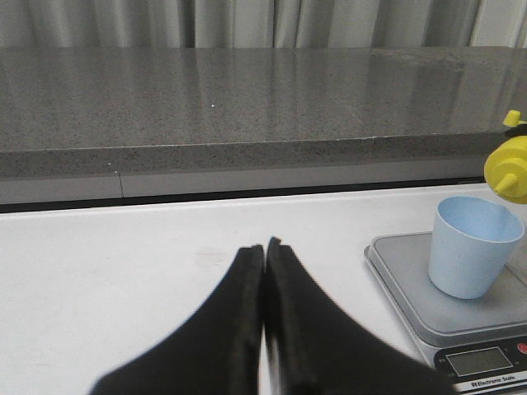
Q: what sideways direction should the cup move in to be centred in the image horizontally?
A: left
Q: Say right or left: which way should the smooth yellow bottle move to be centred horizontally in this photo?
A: left
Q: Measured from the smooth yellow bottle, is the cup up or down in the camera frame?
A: down
